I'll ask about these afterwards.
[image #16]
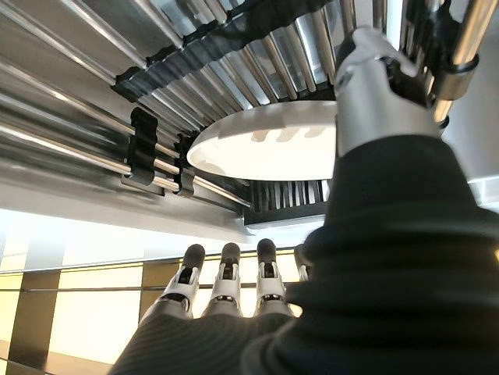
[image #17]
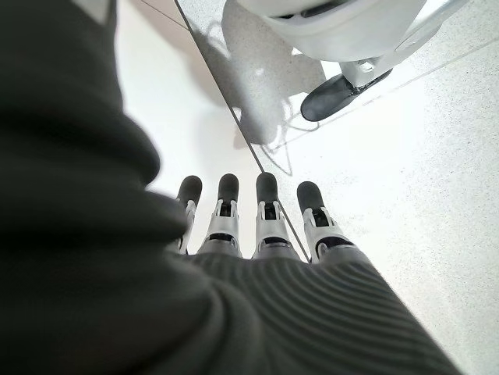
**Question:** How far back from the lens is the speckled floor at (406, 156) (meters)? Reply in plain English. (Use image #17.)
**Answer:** 0.483 m from the camera.

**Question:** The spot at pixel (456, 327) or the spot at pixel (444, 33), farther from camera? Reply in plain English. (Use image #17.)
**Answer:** The spot at pixel (456, 327) is the more distant one.

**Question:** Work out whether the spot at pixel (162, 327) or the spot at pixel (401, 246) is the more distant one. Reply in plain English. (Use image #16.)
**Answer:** That's the spot at pixel (162, 327).

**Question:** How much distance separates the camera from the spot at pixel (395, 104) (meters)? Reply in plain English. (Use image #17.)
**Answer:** The camera is 0.467 m from the spot at pixel (395, 104).

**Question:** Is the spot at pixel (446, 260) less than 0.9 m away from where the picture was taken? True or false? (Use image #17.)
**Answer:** True

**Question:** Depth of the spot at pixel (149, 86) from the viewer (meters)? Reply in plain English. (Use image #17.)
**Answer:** I'd estimate 0.306 m.

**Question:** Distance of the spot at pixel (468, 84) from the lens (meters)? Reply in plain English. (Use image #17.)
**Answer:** I'd say 0.414 m.

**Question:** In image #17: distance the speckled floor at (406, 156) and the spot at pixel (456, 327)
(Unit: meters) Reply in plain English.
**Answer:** 0.427 m

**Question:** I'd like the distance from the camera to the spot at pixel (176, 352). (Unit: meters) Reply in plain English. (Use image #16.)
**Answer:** Looks like 0.062 m.

